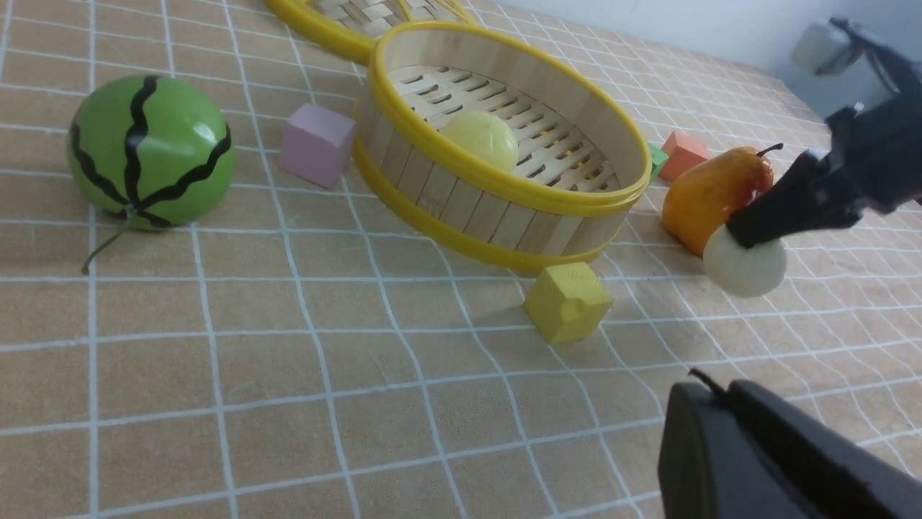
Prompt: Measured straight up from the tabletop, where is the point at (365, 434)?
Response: 0.0 centimeters.

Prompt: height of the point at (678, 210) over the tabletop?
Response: 2.8 centimeters.

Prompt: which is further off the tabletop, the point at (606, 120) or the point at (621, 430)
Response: The point at (606, 120).

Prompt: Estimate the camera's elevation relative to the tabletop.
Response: 26.2 centimeters.

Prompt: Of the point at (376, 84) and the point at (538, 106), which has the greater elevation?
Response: The point at (376, 84).

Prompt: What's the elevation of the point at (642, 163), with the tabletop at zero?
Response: 5.9 centimeters.

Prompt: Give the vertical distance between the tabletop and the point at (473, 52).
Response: 4.7 centimeters.

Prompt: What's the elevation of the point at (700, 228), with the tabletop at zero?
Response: 2.9 centimeters.

